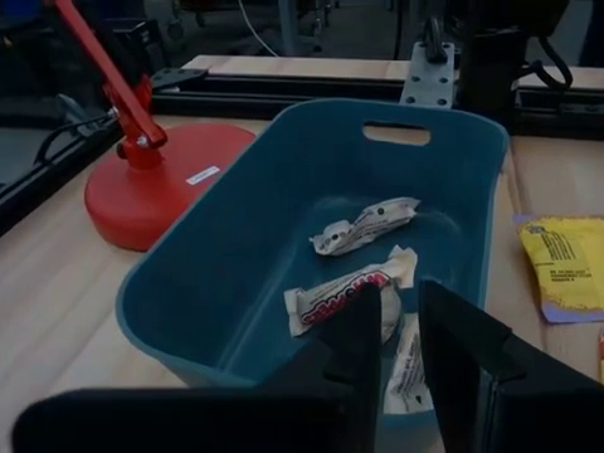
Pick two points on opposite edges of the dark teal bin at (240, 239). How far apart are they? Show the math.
Physical span ≈ 20.5 cm
Edge pixels: (117, 301), (501, 164)
Span in the image = √((501 - 117)² + (301 - 164)²) = 408 px
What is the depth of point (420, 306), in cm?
10.2
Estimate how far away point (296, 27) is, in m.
2.498
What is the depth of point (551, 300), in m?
0.236
